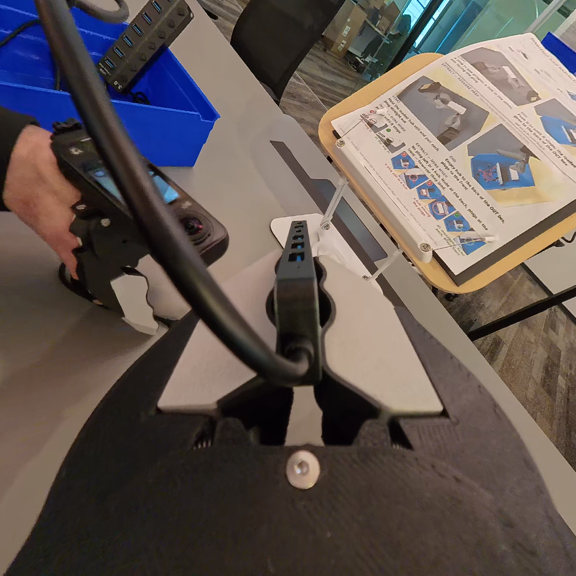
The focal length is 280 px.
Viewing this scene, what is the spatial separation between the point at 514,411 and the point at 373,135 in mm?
597

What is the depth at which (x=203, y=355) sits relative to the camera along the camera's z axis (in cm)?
7.7

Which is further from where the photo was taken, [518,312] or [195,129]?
[518,312]

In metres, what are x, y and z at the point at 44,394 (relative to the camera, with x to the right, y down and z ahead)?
(-0.199, 0.087, 0.242)

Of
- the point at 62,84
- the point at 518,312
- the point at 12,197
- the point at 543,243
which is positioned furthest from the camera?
the point at 518,312

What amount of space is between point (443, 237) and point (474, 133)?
163 mm

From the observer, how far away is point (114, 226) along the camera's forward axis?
0.203m

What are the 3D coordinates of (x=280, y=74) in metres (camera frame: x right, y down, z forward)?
(-0.027, -0.870, 1.099)

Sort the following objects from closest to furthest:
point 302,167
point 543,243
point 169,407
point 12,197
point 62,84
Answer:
point 169,407
point 12,197
point 543,243
point 62,84
point 302,167

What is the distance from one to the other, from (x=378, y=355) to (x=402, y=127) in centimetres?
43.0

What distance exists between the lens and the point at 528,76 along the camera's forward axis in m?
0.396

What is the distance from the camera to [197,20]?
0.884 meters

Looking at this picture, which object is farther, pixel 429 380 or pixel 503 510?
pixel 429 380

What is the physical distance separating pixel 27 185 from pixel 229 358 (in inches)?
8.95

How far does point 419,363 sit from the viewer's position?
0.240 feet

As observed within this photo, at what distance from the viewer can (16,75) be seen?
399mm

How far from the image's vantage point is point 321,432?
33.6 centimetres

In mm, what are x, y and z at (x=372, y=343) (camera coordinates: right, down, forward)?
(24, 16, 79)

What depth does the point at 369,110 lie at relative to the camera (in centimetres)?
40.6

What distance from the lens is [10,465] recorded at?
0.701 ft

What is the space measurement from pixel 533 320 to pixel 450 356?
12.376 feet

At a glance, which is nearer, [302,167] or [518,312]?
[302,167]
